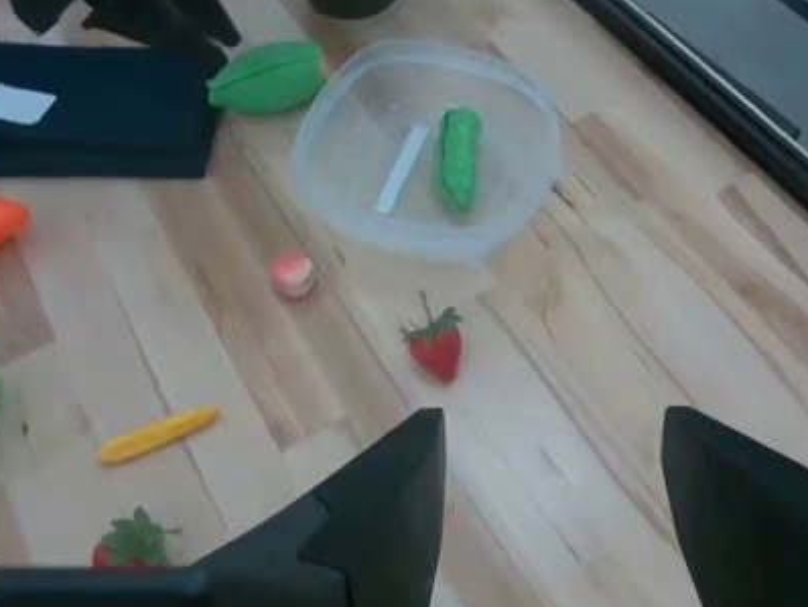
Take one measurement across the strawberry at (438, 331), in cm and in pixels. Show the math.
Actual size ≈ 4.2 cm
Endpoints: (421, 367), (451, 307)
Apparent size = √((451 − 421)² + (367 − 307)²) = 67 px
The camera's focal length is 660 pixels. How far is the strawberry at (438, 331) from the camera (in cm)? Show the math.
Depth = focal length × actual size ÷ apparent size = 660 × 4.2 ÷ 67 = 41.4 cm
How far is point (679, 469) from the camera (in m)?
0.098
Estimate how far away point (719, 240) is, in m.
0.476
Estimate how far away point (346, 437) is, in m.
0.395
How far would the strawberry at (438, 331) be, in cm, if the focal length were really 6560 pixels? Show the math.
Depth = focal length × actual size ÷ apparent size = 6560 × 4.2 ÷ 67 = 411.2 cm
